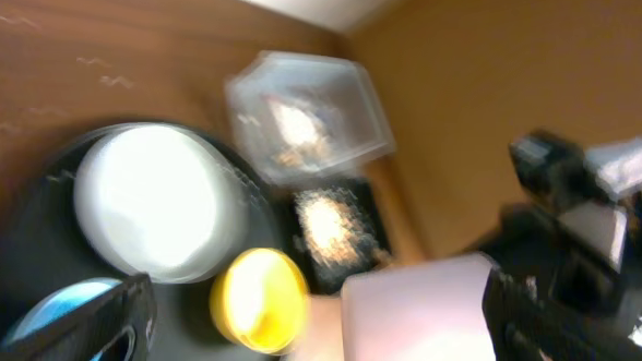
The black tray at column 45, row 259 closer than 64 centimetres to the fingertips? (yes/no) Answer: yes
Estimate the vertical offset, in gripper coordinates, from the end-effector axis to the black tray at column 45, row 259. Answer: 14.3 centimetres down
